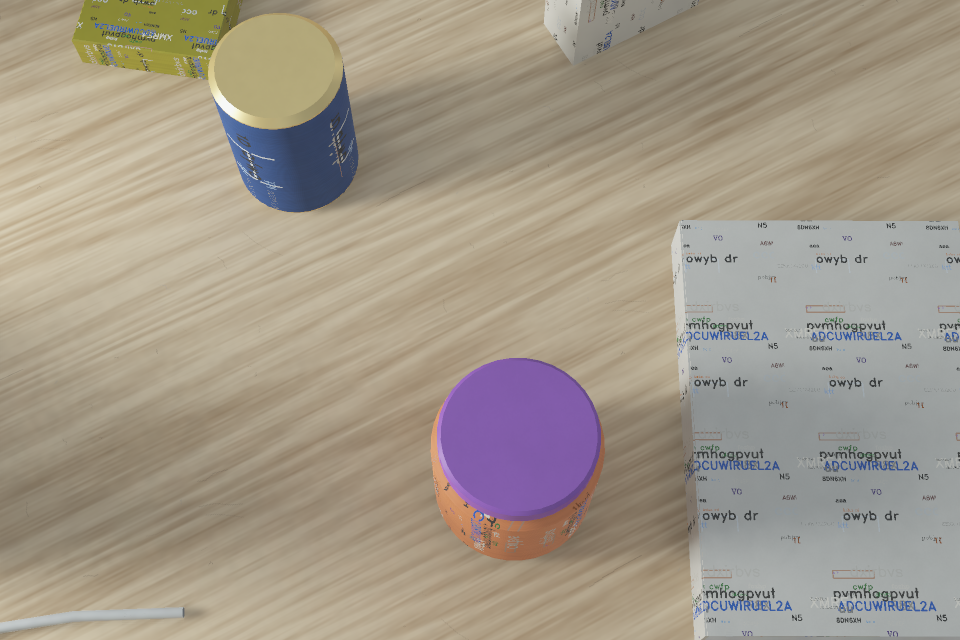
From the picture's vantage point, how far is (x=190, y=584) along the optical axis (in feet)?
2.32

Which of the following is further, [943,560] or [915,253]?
[915,253]

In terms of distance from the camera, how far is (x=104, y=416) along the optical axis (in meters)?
0.74

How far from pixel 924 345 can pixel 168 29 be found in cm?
49.5

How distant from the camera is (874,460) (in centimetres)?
70.0

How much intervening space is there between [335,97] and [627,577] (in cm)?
30.9

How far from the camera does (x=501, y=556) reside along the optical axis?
70.0 centimetres

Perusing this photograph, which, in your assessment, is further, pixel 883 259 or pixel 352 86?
pixel 352 86

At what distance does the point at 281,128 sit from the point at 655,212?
24.0cm

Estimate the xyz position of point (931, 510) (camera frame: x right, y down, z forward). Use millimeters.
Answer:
(242, 102, 689)

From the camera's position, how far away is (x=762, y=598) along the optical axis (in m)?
0.67

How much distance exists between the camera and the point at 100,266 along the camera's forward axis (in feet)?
2.55

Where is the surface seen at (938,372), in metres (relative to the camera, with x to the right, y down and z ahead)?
(0.256, 0.029, 0.718)

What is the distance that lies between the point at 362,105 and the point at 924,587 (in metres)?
0.44

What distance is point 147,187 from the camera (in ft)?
2.62

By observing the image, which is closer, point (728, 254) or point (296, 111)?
point (296, 111)

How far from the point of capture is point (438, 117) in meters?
0.82

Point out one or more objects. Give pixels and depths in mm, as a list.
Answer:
- jar (516,458): 631 mm
